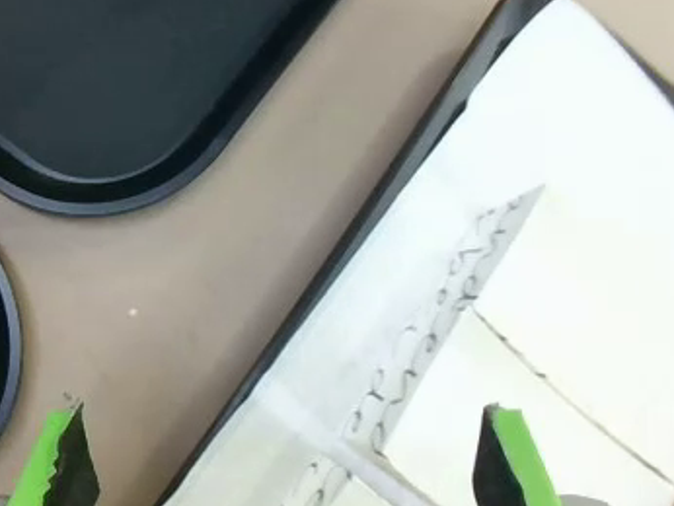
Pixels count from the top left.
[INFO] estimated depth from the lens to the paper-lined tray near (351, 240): 10.2 in
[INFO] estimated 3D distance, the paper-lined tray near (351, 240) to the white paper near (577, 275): 3.5 in
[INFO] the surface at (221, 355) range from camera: 10.2 in
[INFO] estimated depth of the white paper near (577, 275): 10.4 in
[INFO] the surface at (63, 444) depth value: 4.6 in
